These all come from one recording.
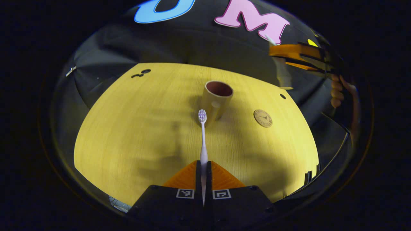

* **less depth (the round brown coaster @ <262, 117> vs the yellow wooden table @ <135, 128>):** The yellow wooden table.
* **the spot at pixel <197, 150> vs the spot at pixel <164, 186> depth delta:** 169mm.
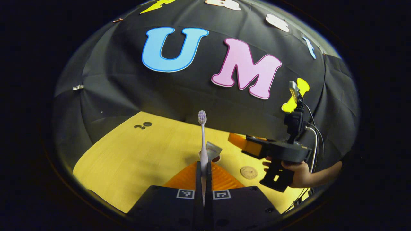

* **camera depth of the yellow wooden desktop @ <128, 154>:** 288mm.
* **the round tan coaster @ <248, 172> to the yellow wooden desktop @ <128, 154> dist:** 501mm.
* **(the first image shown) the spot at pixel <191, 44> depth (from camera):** 375mm.
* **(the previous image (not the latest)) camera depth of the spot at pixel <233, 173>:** 212mm.
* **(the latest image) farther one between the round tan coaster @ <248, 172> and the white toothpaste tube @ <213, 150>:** The round tan coaster.
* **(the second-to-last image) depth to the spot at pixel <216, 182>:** 85mm.
